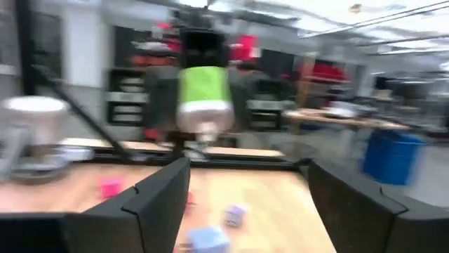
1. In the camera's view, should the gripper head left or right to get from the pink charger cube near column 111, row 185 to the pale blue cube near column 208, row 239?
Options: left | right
right
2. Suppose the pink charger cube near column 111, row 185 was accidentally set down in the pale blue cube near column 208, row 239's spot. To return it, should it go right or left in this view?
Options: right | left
left
